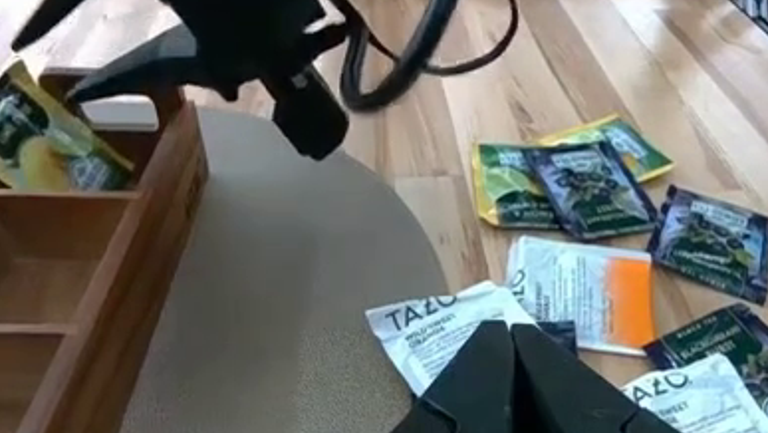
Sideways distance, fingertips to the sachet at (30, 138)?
Approximately 21.2 cm to the left.
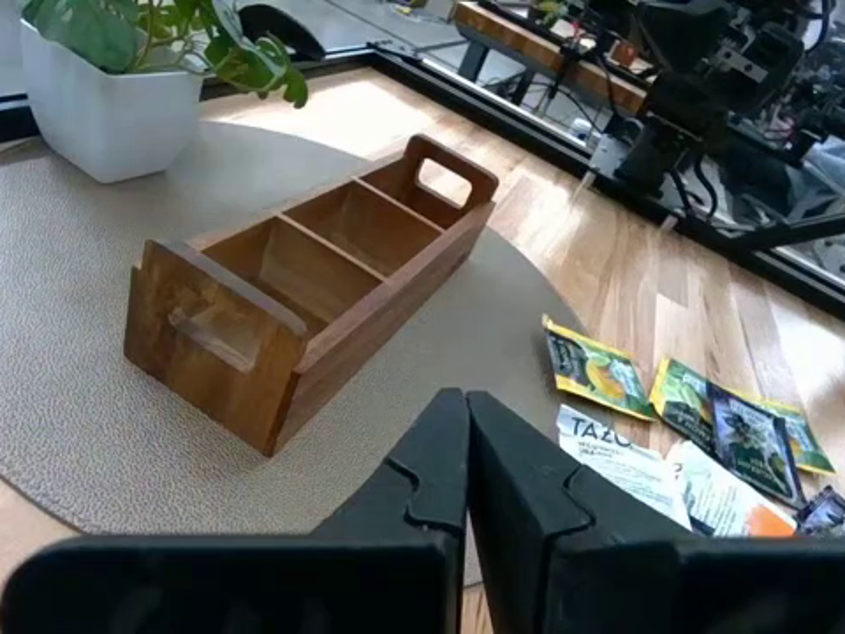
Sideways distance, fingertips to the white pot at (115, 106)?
Approximately 17.0 cm to the left.
